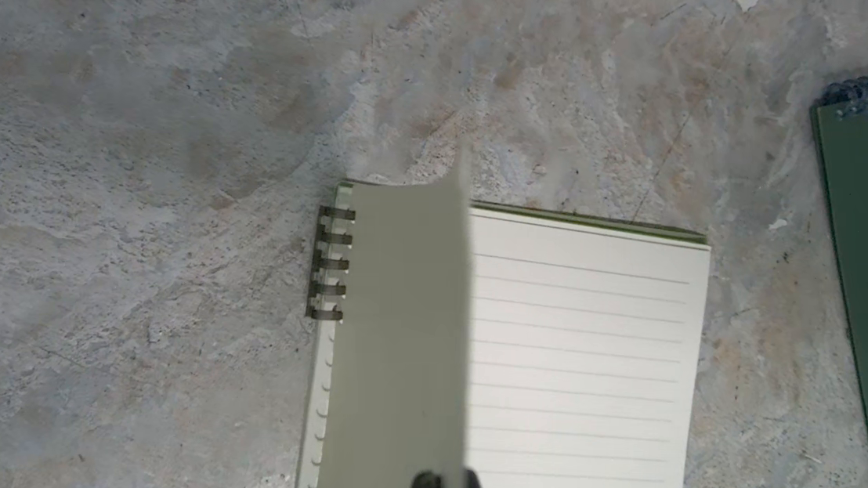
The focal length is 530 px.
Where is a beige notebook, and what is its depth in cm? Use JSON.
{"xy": [566, 369], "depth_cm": 24.7}
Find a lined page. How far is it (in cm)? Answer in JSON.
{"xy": [587, 313], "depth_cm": 24.9}
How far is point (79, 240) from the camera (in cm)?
20.5
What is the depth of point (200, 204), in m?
0.215
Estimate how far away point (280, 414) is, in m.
0.219
